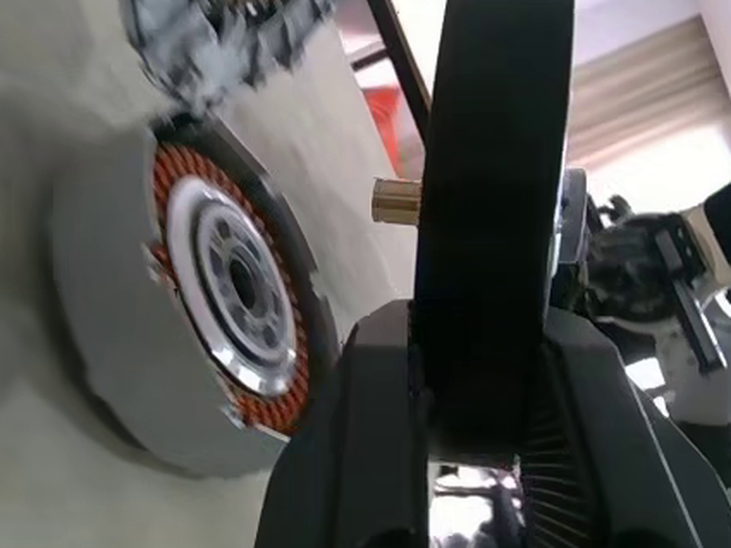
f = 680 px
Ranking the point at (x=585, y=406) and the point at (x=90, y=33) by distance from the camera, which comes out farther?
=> the point at (x=90, y=33)
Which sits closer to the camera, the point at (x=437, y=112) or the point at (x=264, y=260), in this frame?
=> the point at (x=437, y=112)
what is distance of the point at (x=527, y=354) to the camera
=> around 0.082 m
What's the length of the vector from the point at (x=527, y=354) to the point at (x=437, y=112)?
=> around 0.032 m
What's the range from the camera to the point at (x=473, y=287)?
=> around 0.081 m
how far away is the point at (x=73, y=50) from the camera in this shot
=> around 0.204 m
